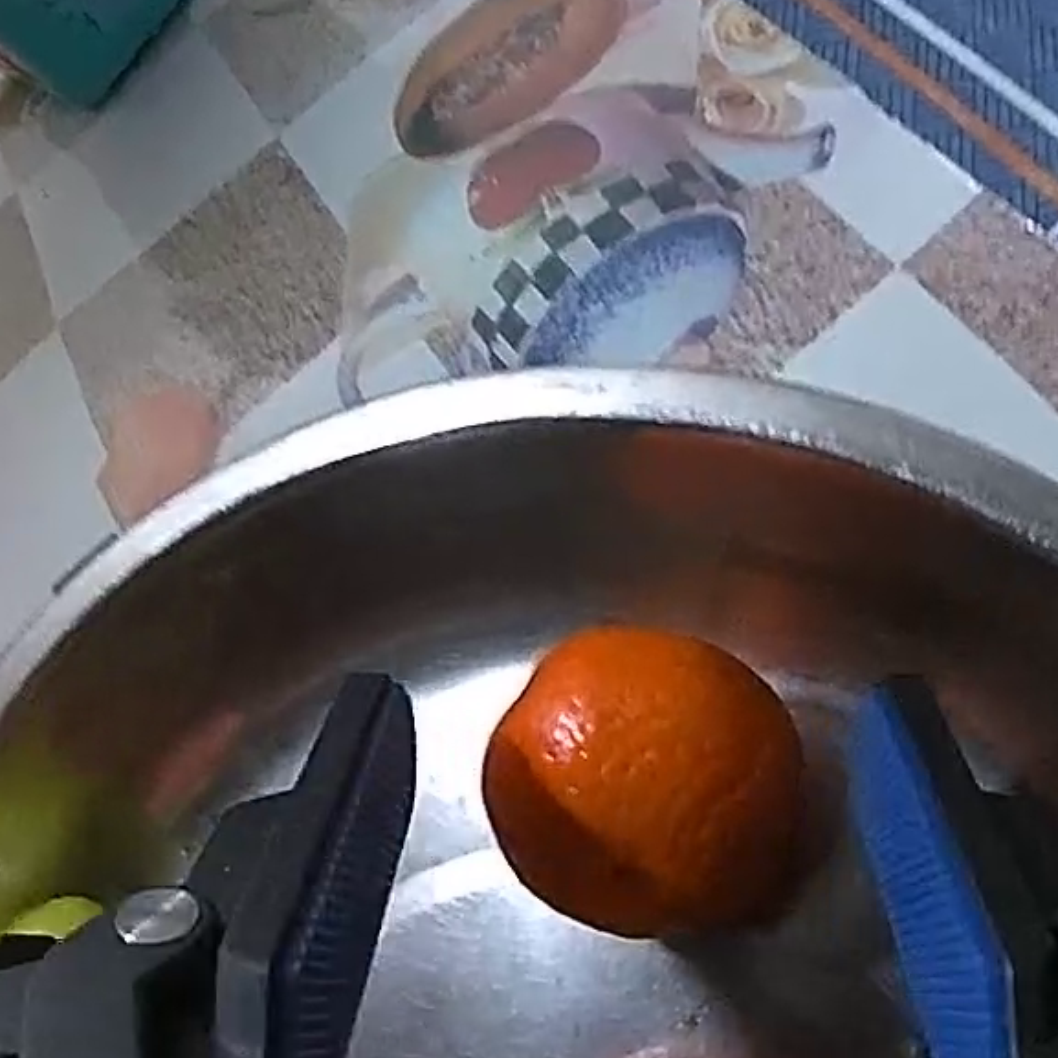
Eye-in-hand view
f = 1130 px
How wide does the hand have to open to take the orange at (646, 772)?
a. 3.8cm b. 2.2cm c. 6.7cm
a

